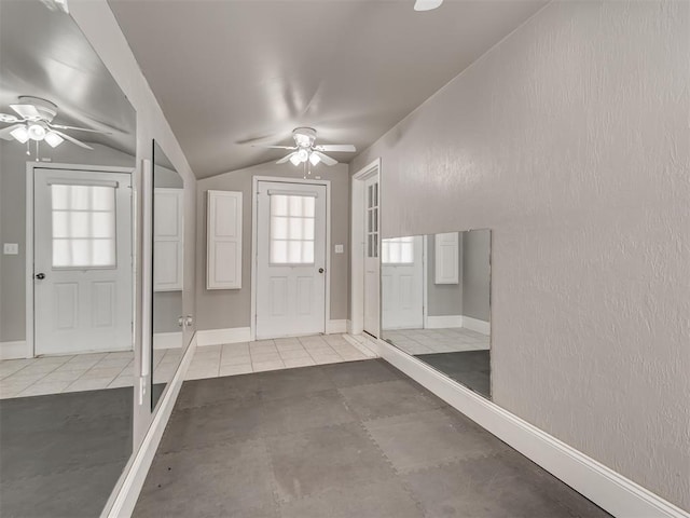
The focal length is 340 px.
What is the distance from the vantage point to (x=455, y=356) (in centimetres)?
265

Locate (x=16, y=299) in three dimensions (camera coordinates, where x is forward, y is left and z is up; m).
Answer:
(0.77, 0.75, -0.09)

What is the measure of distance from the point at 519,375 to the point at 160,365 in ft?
7.18

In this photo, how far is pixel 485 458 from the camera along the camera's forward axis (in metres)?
1.89

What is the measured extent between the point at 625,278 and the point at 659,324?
21cm

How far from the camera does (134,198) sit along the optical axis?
59.7 inches

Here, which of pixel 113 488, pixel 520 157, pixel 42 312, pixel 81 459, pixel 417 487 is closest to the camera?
pixel 42 312

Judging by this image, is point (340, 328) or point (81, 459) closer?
point (81, 459)

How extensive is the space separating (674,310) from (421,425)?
1515 mm

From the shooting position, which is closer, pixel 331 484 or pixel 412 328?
pixel 331 484

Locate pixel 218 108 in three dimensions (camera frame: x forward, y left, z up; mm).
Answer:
(2412, 899, 1068)

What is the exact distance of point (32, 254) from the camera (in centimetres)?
84

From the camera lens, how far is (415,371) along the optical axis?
9.96 feet

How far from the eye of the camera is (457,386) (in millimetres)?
2482

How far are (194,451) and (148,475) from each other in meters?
0.26

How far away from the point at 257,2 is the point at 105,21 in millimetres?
601

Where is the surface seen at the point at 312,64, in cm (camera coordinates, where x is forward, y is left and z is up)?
(205, 20, 117)

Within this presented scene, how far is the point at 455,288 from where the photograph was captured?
2691 mm

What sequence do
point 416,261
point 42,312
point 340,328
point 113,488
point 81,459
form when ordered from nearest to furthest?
1. point 42,312
2. point 81,459
3. point 113,488
4. point 416,261
5. point 340,328

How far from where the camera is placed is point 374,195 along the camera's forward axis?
4348mm

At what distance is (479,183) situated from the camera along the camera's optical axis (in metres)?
2.30

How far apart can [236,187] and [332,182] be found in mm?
1324

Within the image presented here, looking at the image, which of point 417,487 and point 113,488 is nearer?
point 113,488
